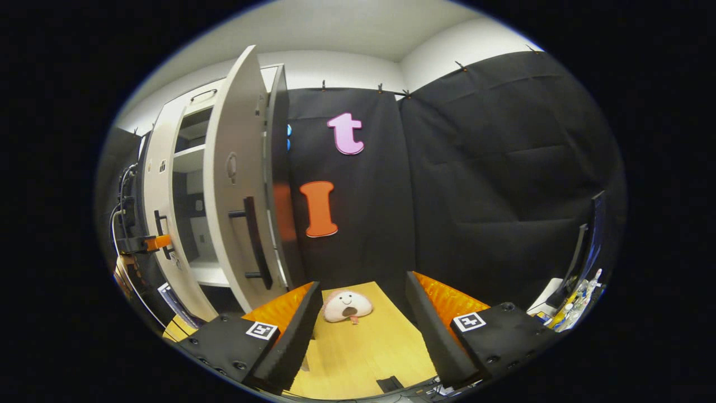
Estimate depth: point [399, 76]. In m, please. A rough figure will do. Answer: approx. 1.36 metres
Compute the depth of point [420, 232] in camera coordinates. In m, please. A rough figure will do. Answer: approx. 1.17 metres
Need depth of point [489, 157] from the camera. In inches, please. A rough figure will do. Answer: approx. 28 inches
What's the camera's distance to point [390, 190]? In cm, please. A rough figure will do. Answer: approx. 112 centimetres
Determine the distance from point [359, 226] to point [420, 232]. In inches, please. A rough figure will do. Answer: approx. 17 inches
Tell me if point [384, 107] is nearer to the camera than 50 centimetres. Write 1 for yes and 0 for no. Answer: 0
